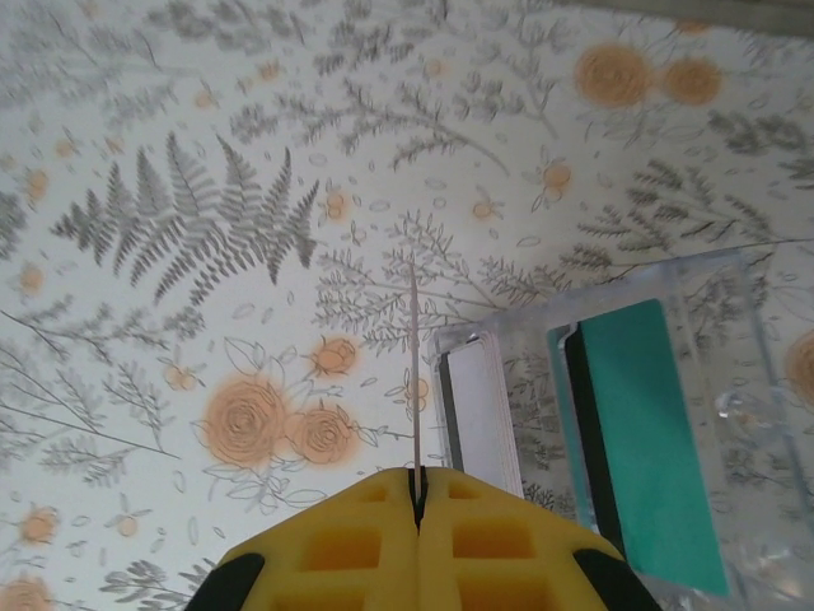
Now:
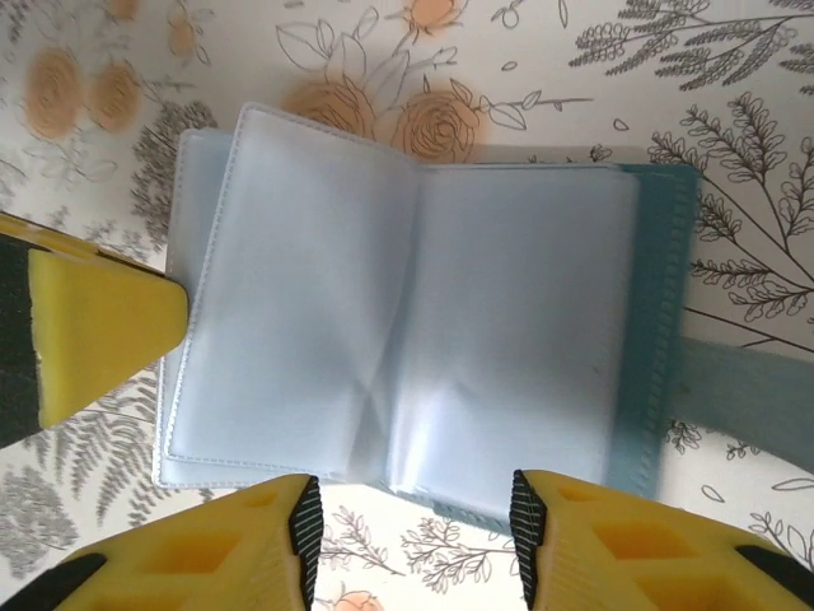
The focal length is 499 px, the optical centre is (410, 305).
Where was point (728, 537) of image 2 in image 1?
on the gripper
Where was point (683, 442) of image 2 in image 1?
out of view
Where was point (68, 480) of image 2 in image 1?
out of view
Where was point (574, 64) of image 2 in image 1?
[102, 589]
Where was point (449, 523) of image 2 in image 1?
out of view
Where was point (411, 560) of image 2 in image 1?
out of view
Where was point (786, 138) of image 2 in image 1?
out of view
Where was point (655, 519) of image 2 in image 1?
on the gripper
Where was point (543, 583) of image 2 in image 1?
on the gripper
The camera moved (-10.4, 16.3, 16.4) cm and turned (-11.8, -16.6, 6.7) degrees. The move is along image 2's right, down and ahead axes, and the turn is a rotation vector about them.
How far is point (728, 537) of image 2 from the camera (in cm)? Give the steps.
Match in image 1: it moves with the camera, so can't triangulate
Estimated depth: about 6.4 cm
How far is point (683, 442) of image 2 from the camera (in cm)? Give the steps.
Match in image 1: out of view, so can't triangulate
Estimated depth: about 12.8 cm
